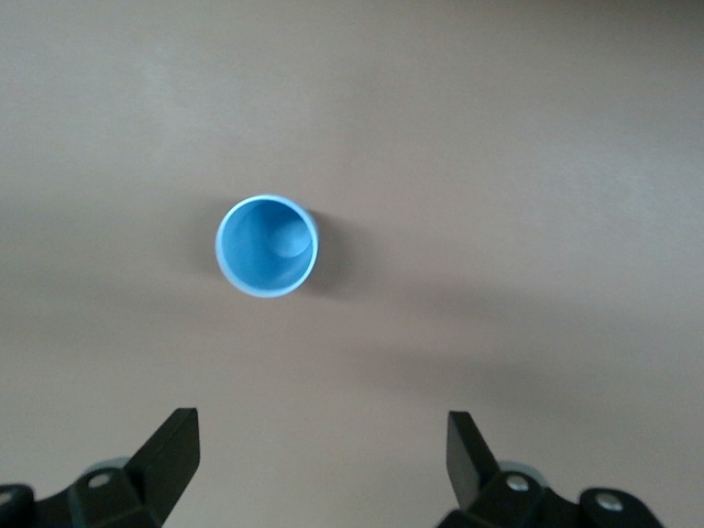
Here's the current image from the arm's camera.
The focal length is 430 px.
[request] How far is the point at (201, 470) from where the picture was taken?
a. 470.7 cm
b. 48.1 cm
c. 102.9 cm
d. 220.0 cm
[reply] b.
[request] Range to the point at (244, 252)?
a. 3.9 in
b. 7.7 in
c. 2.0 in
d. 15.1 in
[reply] d.
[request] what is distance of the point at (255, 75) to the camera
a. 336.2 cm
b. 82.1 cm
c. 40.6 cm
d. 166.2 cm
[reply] c.
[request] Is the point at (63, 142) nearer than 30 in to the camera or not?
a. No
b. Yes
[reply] b.
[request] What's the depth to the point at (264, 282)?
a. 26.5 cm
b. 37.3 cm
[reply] b.
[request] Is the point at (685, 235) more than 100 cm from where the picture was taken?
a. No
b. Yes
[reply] a.
